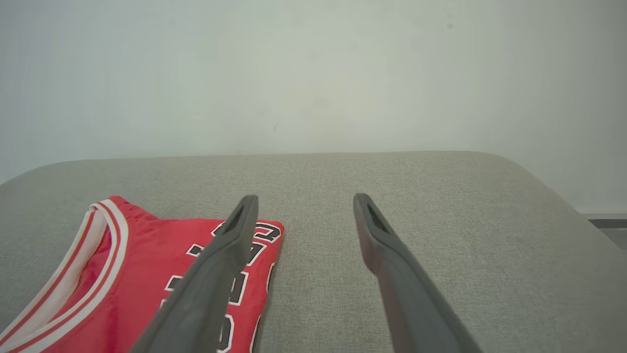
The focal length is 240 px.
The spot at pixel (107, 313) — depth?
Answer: Measured from the camera, the spot at pixel (107, 313) is 7.2 inches away.
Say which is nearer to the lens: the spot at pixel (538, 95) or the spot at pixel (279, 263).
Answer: From the camera's viewpoint, the closer of the spot at pixel (538, 95) and the spot at pixel (279, 263) is the spot at pixel (279, 263).
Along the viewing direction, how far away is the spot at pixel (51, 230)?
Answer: Measured from the camera, the spot at pixel (51, 230) is 11.9 inches away.
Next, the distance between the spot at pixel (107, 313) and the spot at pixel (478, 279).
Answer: A string stretched from the spot at pixel (107, 313) to the spot at pixel (478, 279) would measure 12.7 inches.
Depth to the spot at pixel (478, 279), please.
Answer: The camera is separated from the spot at pixel (478, 279) by 8.7 inches.
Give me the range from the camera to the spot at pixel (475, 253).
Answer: The depth of the spot at pixel (475, 253) is 9.6 inches.
